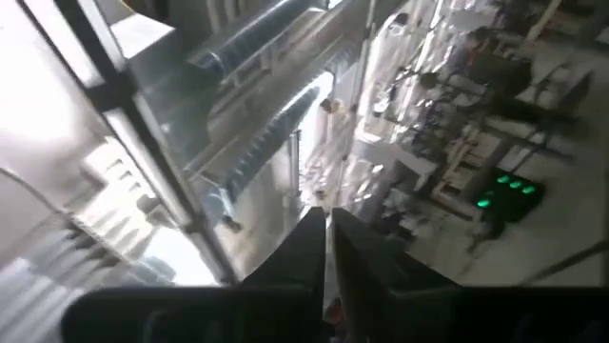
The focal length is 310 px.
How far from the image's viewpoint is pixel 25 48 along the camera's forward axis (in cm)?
133.4

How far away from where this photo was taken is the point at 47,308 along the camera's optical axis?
71.49 inches

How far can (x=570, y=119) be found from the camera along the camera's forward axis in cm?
266.0

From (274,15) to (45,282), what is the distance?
220.5 cm

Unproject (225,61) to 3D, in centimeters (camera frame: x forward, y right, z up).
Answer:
(196.2, -50.2, 69.2)

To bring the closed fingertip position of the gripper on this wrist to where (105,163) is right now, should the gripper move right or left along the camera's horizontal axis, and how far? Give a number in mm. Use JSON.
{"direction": "left", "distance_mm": 1243}

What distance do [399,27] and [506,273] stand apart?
2693 millimetres

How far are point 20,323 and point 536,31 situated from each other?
14.044ft

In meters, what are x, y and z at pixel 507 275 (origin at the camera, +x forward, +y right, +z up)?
(2.772, 1.835, -0.947)

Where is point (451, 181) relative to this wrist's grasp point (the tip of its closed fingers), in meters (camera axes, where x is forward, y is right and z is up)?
(3.687, 1.799, -0.113)

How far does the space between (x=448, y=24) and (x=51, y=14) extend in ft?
10.821

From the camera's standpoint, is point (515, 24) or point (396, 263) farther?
point (515, 24)

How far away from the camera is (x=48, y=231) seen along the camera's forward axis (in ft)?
5.950

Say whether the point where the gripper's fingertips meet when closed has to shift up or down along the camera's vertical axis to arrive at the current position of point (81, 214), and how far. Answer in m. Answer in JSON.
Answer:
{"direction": "down", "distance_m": 0.254}

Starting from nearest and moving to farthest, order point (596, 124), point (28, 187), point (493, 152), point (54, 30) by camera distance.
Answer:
point (54, 30) → point (28, 187) → point (596, 124) → point (493, 152)

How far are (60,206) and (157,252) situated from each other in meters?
0.765

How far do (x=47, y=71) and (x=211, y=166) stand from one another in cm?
119.6

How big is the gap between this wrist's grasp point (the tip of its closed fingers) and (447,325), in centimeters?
6.9

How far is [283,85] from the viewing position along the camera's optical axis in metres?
2.913

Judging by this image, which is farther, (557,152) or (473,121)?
(473,121)

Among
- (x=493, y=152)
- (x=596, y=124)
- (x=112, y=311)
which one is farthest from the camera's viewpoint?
(x=493, y=152)

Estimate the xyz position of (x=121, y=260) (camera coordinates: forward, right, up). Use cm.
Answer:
(216.5, -128.6, -63.1)

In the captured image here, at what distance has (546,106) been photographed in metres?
2.784

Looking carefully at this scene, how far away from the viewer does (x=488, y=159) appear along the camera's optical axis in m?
3.325

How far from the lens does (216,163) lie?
2.462 meters

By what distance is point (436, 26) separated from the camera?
3241 mm

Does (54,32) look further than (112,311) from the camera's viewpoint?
Yes
